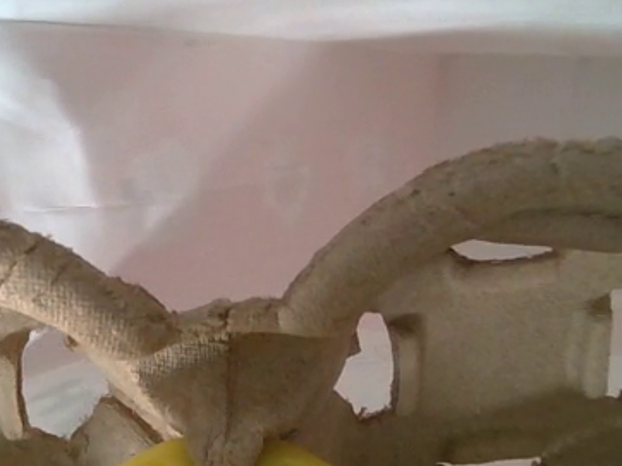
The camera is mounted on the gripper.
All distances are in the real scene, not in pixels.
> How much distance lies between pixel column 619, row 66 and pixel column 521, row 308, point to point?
257 millimetres
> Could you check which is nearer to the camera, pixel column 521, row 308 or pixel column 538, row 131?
pixel column 521, row 308
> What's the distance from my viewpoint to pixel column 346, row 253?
84 millimetres
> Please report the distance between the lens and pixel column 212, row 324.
86 millimetres
